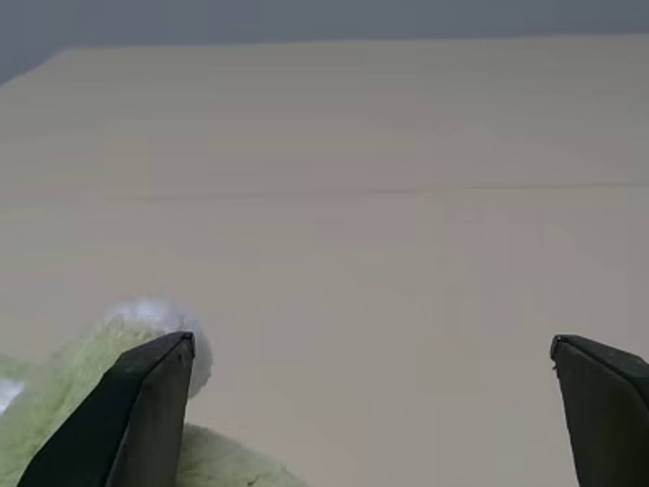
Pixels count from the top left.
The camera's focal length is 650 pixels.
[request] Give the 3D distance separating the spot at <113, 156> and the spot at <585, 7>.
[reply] Going straight from the spot at <113, 156> to the spot at <585, 7> covers 0.595 meters.
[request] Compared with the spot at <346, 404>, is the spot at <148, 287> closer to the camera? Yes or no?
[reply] No
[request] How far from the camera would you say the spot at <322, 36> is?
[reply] The scene depth at the spot at <322, 36> is 0.818 meters.
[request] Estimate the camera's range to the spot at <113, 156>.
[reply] From the lens, the spot at <113, 156> is about 0.460 meters away.
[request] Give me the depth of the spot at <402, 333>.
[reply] In this image, the depth of the spot at <402, 333> is roughly 0.253 meters.
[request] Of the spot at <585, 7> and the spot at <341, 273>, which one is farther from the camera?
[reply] Between the spot at <341, 273> and the spot at <585, 7>, the one lying at greater depth is the spot at <585, 7>.
